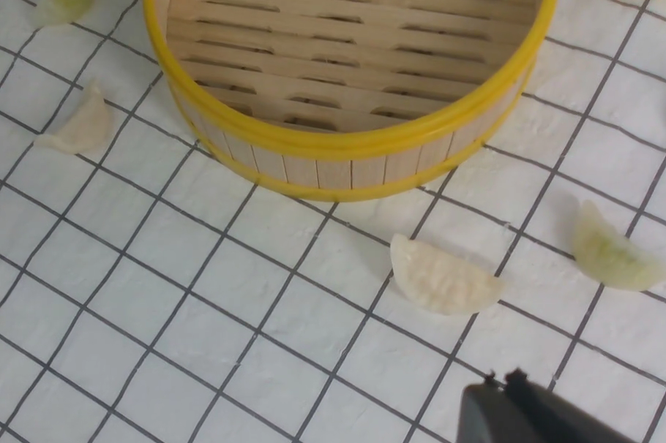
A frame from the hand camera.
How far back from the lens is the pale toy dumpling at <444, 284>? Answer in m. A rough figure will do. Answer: 0.35 m
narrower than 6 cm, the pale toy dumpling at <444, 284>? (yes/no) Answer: yes
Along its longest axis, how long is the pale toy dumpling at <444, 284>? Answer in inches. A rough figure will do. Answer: 2 in
